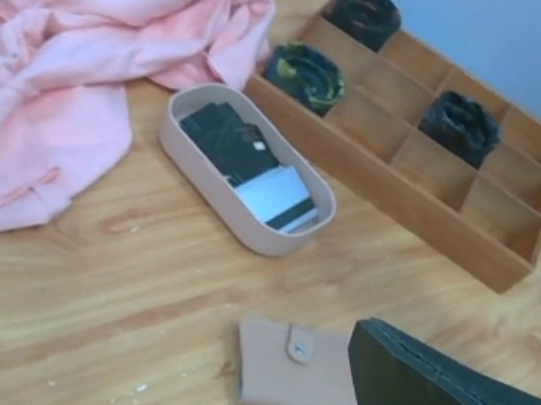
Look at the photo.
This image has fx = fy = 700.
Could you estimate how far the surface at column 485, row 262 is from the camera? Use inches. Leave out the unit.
29.7
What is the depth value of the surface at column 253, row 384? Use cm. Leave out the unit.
54.8
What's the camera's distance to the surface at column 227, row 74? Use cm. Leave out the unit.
74.5
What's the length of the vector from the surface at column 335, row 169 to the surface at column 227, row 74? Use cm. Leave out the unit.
15.3
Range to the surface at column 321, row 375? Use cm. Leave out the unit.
58.2
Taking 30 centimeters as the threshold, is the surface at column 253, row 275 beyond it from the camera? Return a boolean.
true
